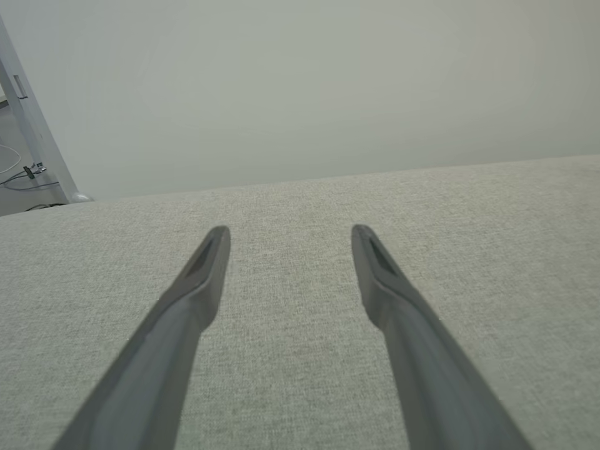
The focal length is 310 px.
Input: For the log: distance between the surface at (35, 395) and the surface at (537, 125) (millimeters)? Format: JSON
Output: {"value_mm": 742}
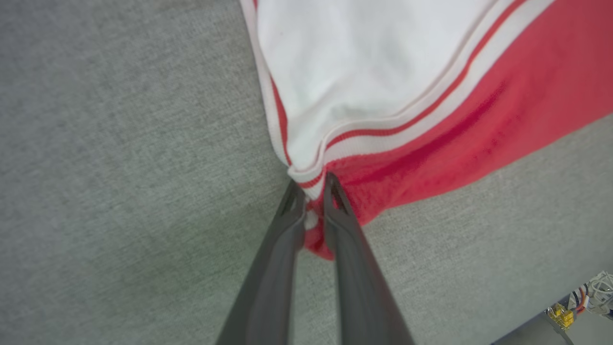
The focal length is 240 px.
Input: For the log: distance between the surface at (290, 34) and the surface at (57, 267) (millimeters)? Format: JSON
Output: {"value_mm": 131}
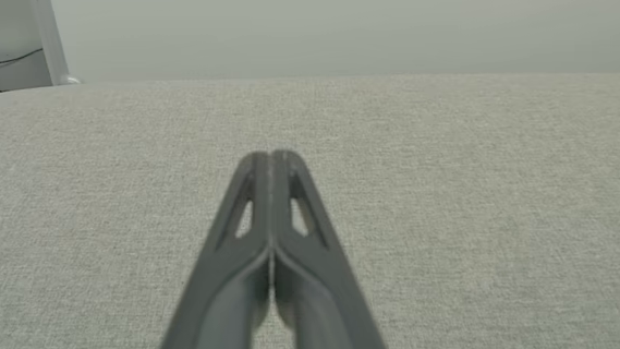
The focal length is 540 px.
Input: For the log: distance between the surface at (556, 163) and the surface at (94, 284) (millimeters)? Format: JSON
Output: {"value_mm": 288}
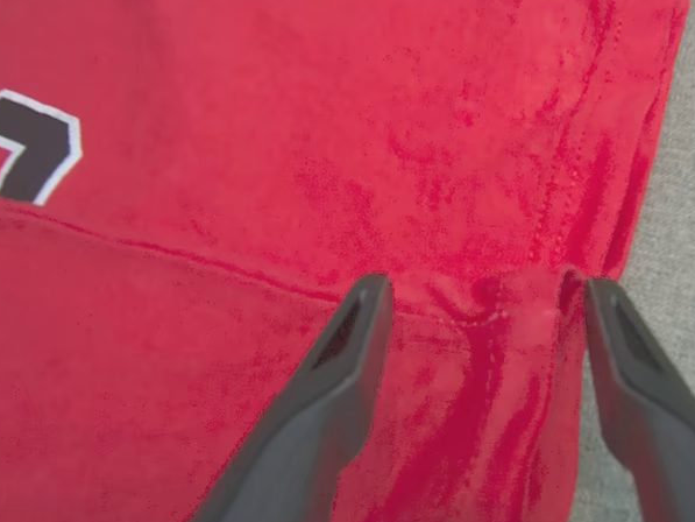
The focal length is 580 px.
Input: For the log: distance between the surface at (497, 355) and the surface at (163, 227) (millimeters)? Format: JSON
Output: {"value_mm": 88}
